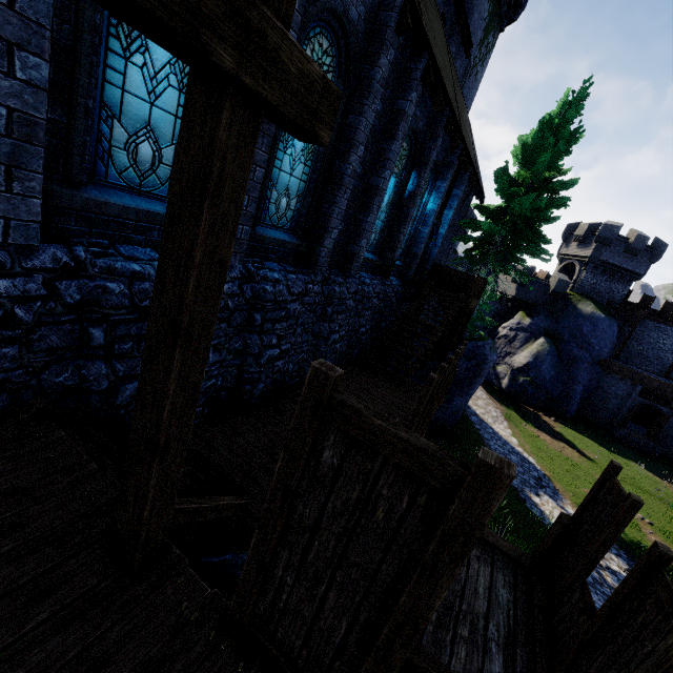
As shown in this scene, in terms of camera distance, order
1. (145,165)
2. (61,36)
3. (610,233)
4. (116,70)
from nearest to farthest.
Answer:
(61,36) < (116,70) < (145,165) < (610,233)

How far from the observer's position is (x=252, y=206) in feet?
19.0

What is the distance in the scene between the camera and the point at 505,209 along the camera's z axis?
1892 centimetres

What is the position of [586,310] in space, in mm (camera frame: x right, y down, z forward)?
(23599, -2434, 31797)

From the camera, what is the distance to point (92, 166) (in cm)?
407

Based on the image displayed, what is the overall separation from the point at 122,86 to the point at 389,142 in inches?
273

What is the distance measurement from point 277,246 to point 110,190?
3299mm

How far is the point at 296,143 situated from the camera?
6.71 m

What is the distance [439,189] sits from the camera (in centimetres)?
1433

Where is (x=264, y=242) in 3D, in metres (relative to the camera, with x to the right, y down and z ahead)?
(-1.45, -1.90, 6.79)

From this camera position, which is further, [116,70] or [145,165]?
[145,165]

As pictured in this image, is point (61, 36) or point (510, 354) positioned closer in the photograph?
point (61, 36)

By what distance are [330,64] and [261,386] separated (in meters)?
6.70

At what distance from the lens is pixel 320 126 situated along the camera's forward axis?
214 cm

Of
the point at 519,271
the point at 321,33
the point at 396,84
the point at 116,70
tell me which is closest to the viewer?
the point at 116,70

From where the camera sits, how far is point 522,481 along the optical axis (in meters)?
18.1

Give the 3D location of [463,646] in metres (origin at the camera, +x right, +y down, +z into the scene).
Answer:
(1.56, 3.81, 4.14)

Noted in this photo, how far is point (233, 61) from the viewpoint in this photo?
1507mm

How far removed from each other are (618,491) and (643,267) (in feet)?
128

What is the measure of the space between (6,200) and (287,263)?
521 centimetres

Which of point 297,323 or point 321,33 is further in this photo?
point 297,323

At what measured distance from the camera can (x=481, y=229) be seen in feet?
62.1

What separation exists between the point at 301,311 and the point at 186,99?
21.2ft
